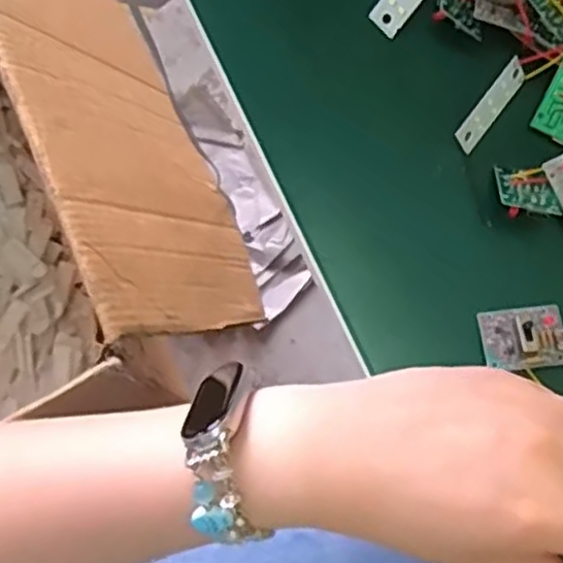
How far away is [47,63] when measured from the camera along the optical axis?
639 mm

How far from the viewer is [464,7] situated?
32.7 centimetres

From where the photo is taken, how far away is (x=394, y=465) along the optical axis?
0.253 m

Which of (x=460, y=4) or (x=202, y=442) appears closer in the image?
(x=202, y=442)

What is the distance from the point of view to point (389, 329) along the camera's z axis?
1.007 ft

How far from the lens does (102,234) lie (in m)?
0.573

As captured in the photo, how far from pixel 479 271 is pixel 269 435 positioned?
117 mm

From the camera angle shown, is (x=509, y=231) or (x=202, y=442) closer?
(x=202, y=442)

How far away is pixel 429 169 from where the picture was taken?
32.5cm

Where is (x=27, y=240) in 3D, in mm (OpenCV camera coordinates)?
(-305, -50, 930)

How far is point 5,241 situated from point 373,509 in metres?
0.791

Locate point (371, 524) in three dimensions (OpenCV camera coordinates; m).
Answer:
(0.031, 0.083, 0.254)

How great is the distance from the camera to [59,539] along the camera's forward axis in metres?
0.288

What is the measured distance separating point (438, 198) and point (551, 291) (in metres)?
0.063

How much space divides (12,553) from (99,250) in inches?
11.79

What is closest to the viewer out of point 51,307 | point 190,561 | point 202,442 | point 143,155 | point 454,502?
point 454,502

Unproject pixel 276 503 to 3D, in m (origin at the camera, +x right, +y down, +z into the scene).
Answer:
(-0.001, 0.077, 0.261)

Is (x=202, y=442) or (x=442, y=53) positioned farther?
(x=442, y=53)

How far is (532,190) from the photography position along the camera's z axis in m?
0.306

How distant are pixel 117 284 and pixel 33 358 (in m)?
0.397

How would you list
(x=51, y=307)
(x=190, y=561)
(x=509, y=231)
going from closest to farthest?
(x=509, y=231)
(x=190, y=561)
(x=51, y=307)

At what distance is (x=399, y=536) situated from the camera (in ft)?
0.831

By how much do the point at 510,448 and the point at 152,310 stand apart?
390 millimetres
